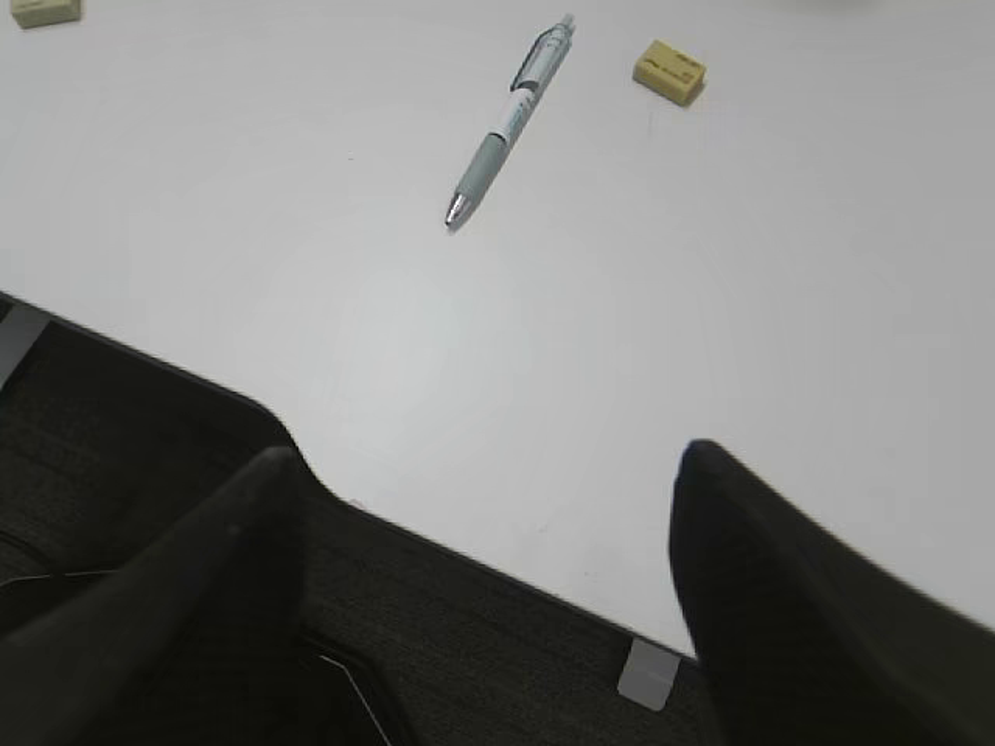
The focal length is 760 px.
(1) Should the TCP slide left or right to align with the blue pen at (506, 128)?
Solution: right
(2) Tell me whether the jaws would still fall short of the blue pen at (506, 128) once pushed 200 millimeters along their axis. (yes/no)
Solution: Yes.
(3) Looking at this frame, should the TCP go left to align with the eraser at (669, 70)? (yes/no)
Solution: No.
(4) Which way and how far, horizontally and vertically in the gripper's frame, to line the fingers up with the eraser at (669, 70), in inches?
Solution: 3.8 to the right, then 1.5 up
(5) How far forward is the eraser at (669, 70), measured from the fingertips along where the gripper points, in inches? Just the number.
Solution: 12.5
